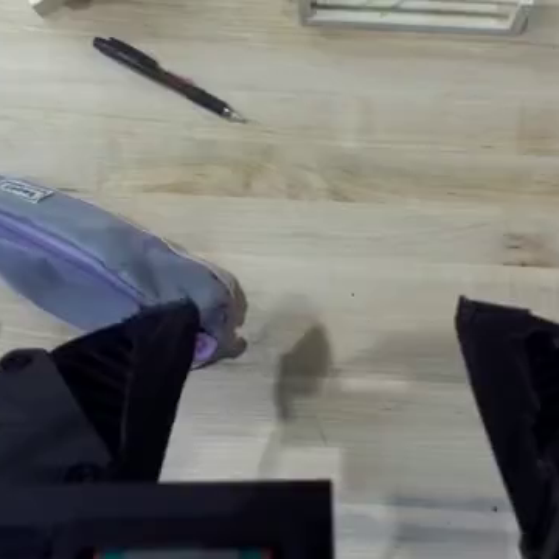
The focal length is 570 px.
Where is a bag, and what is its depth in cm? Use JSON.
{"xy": [75, 255], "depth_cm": 34.3}
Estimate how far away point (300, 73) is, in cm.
47.0
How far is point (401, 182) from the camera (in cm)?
45.1
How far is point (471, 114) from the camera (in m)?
0.460
